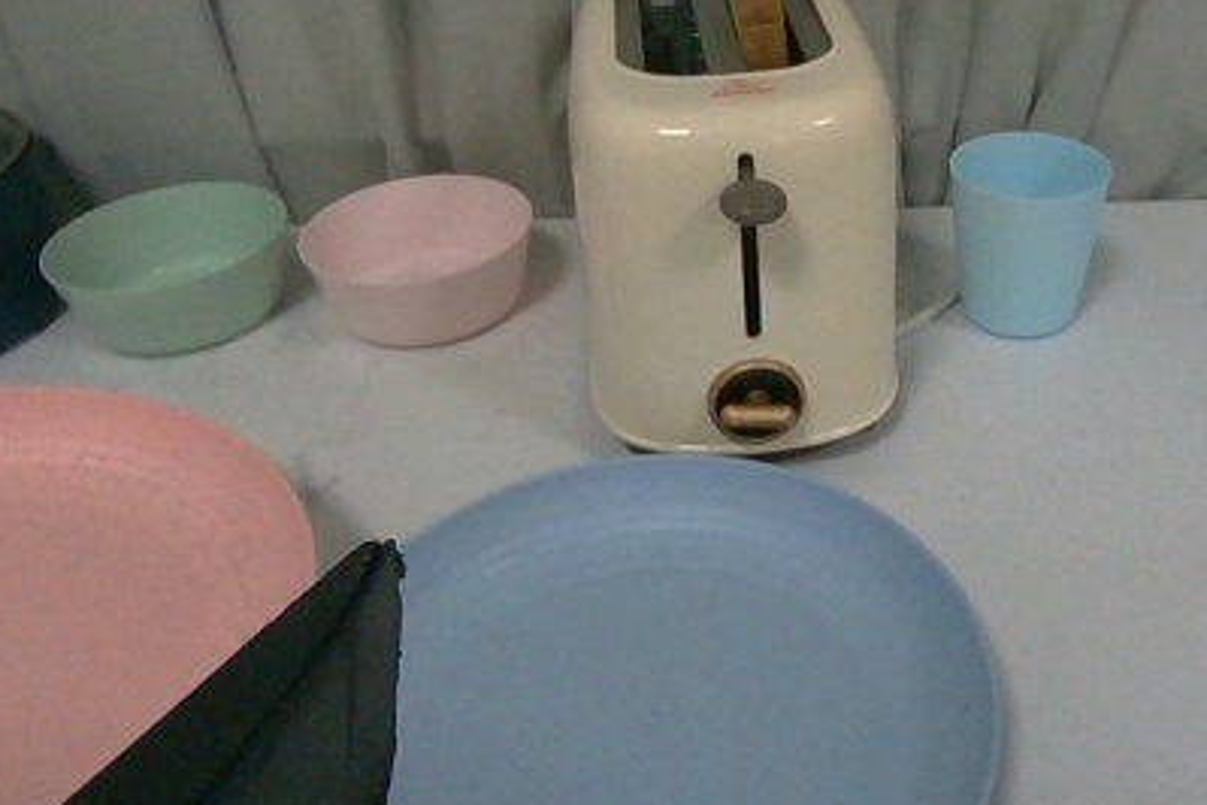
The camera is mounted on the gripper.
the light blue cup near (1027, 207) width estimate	0.07 m
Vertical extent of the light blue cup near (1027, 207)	0.09 m
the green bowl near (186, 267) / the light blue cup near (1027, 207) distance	0.47 m
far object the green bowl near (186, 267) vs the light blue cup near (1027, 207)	the green bowl
